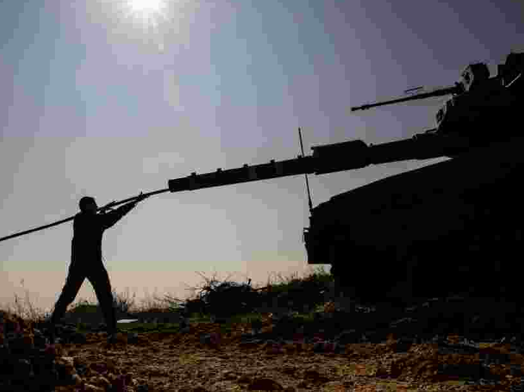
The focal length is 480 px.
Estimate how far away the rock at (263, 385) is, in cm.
421.9
